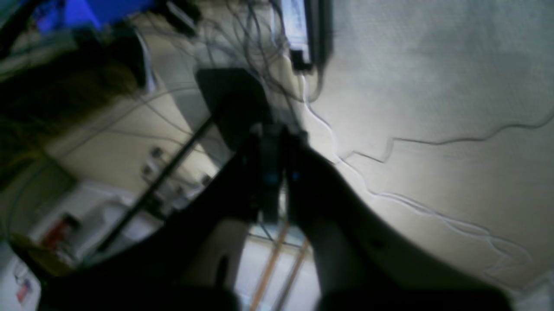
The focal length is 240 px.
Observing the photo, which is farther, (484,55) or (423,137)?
(423,137)

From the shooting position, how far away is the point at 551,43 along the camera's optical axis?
1.038ft

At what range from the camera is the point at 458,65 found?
0.378 metres

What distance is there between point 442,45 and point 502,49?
78 mm

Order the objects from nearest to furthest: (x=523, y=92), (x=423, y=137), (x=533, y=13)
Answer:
(x=533, y=13) < (x=523, y=92) < (x=423, y=137)

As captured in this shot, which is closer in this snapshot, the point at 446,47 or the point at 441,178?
the point at 446,47

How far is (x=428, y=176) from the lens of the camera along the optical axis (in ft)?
1.806

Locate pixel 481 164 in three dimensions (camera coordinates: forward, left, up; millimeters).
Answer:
(481, -418, -17)

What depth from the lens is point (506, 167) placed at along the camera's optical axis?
465mm

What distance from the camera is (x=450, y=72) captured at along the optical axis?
390 millimetres

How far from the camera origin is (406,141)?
0.509 metres

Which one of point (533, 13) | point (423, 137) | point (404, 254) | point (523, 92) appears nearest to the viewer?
point (404, 254)

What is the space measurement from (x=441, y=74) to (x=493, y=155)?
8.24 inches

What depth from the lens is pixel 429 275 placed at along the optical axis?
4.8 centimetres

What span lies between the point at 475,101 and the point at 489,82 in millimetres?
38

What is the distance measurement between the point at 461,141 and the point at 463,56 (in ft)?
0.572

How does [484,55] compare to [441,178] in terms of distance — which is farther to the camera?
[441,178]

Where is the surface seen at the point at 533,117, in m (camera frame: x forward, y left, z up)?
(0.388, -0.428, 0.064)

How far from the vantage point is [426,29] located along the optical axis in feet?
1.186

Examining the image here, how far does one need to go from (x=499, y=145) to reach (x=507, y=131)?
3.3 cm

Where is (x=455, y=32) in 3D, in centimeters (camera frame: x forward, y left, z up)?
(34.9, -26.6, 18.4)

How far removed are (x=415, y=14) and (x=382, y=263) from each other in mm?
425

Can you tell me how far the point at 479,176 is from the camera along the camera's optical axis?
502mm
